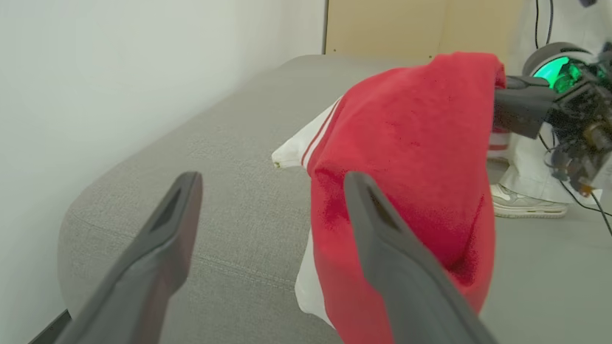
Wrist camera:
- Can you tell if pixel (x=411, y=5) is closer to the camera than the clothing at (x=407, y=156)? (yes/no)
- No.
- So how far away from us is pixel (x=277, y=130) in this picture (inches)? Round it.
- ~24 inches.
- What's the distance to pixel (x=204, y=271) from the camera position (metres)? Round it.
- ~0.40 metres.
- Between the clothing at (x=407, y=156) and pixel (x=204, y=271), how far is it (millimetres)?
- ~295 millimetres.
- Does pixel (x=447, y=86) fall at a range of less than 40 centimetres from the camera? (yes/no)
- Yes.
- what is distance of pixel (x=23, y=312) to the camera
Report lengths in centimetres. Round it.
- ~57 centimetres.
